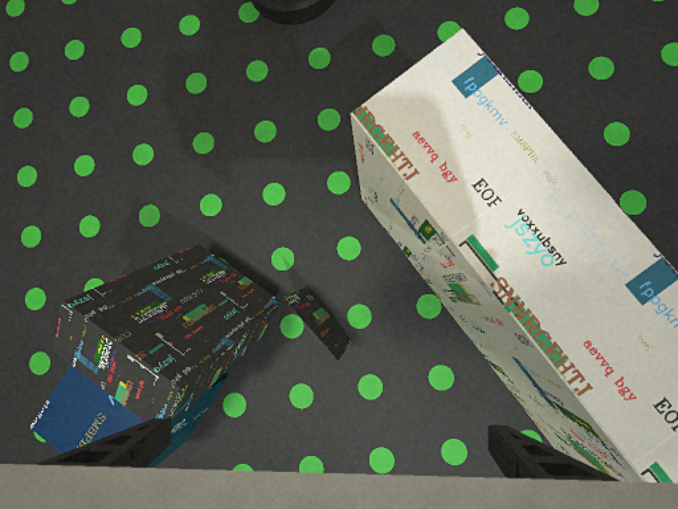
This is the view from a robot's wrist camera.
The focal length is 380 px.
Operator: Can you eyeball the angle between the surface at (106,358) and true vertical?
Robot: 63°
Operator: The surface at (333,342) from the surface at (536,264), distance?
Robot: 16.5 cm
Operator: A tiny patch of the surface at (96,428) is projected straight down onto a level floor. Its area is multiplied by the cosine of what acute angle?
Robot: 0°
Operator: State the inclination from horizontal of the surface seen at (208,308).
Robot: 63°
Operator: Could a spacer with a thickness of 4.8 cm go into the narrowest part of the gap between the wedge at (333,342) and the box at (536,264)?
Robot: yes
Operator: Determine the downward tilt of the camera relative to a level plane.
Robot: 83°
